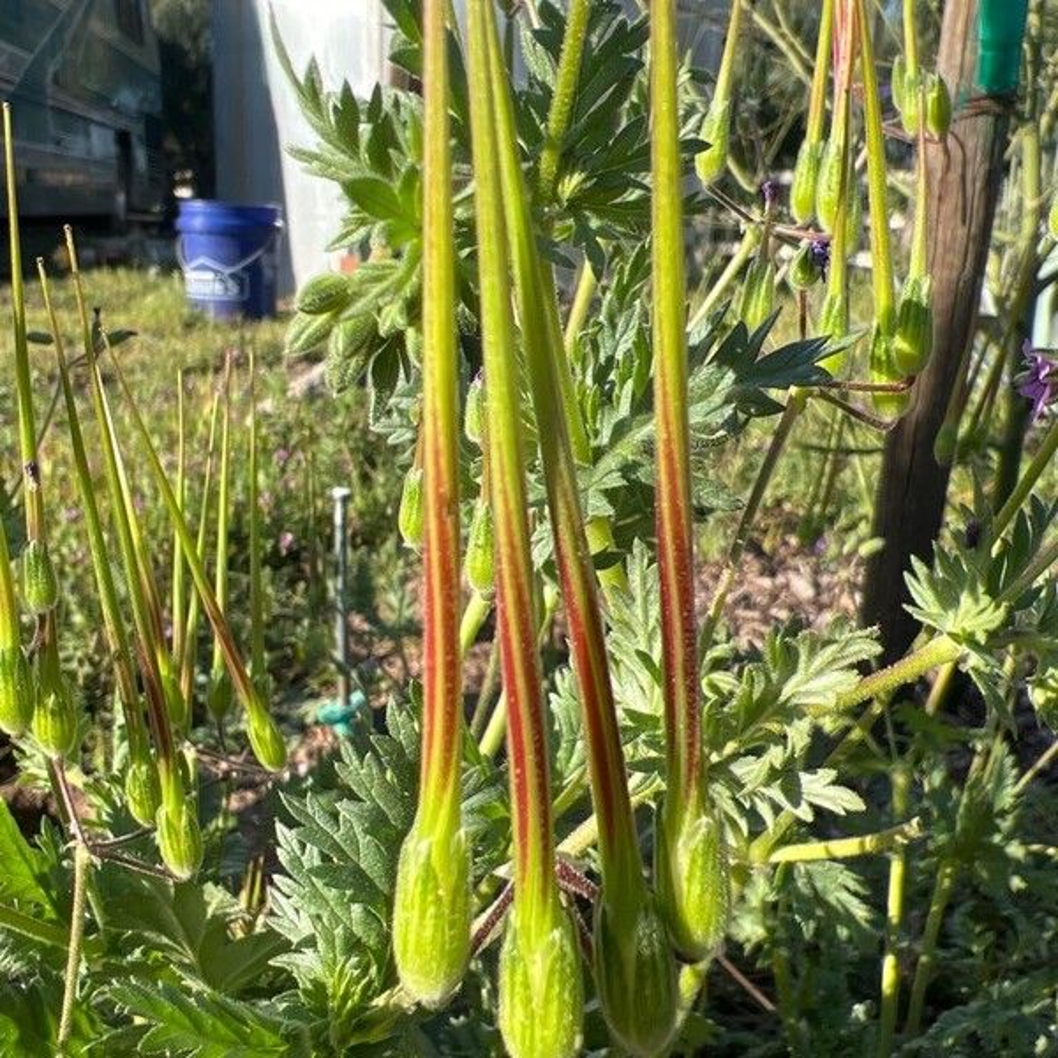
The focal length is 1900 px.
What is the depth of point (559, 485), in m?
0.700
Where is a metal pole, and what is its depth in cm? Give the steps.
Location: (341, 591)
Opposite edges: (339, 485), (342, 704)
Size in the image = √((342 - 339)² + (704 - 485)²) = 219 px
Physical size ≈ 20.5 cm
Distance = focal length · physical size / size in the image = 1900 · 20.5 / 219 = 177.9 cm
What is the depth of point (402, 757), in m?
0.974
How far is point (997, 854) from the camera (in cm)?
128.7
